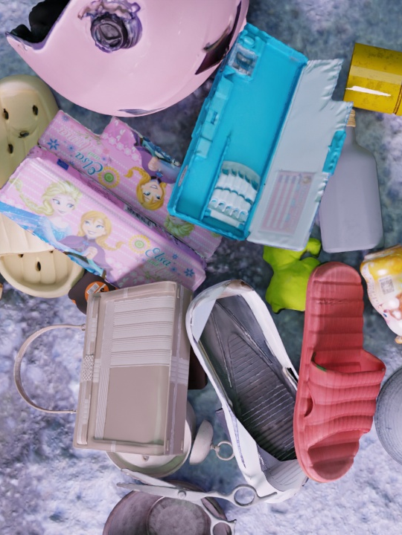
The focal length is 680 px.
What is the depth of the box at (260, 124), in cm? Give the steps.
Opposite edges: (301, 53), (230, 238)
Real span ≈ 22.0 cm
Span in the image = √((301 - 230)² + (238 - 53)²) = 198 px
Distance = focal length · real span / span in the image = 680 · 22.0 / 198 = 75.6 cm
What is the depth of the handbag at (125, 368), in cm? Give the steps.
Opposite edges: (144, 283), (129, 453)
Real span ≈ 18.4 cm
Span in the image = √((144 - 129)² + (453 - 283)²) = 171 px
Distance = focal length · real span / span in the image = 680 · 18.4 / 171 = 73.2 cm
